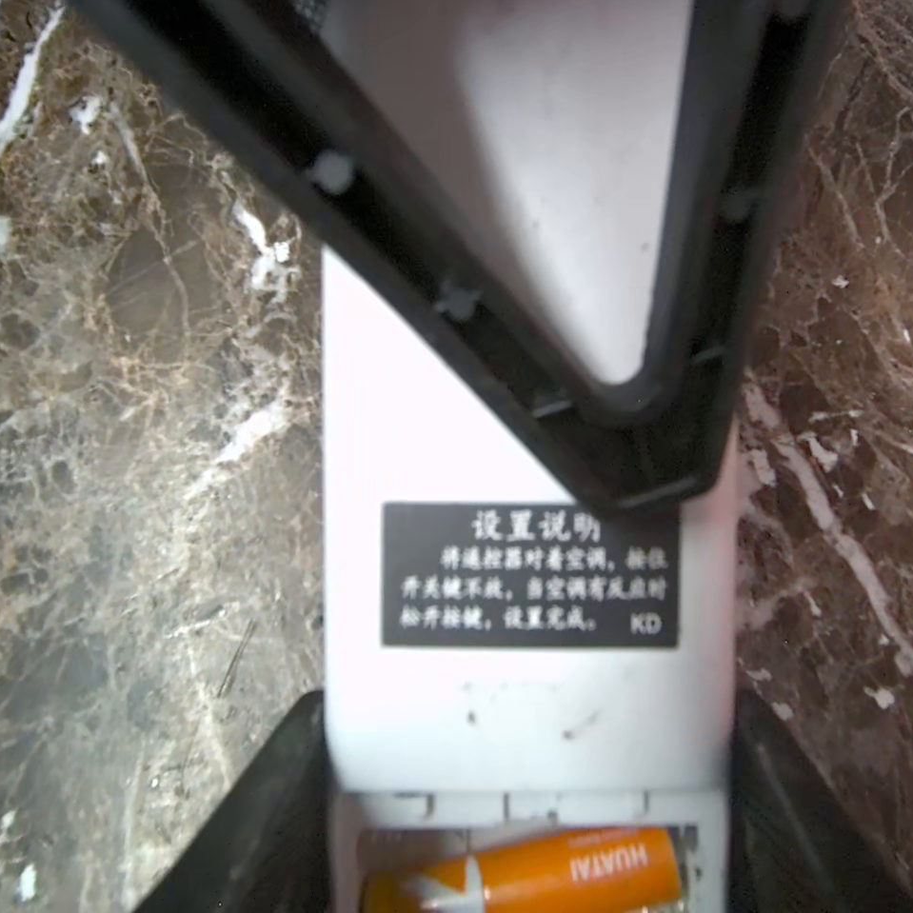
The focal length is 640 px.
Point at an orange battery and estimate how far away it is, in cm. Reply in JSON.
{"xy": [596, 871], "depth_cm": 8.2}
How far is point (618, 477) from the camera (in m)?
0.07
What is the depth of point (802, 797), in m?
0.07
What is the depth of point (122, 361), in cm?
16.4
